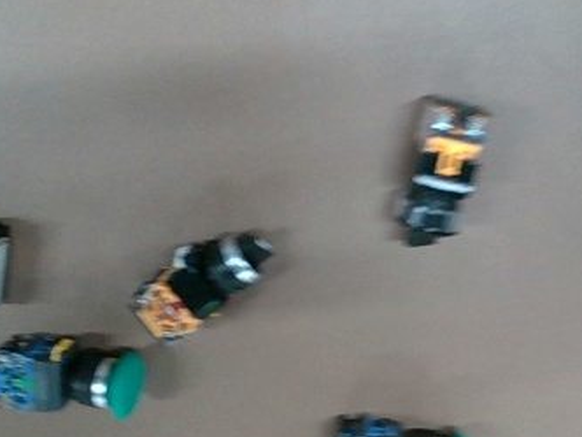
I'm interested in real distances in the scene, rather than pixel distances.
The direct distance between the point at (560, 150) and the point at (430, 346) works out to 134 mm.
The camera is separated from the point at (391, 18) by 346 mm.
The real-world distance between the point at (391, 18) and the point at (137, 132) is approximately 146 mm.
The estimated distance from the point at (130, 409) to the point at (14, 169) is 148 mm.
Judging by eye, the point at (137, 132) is 374 mm from the camera.
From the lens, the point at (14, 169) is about 385 mm away.
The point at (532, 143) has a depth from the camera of 357 mm.
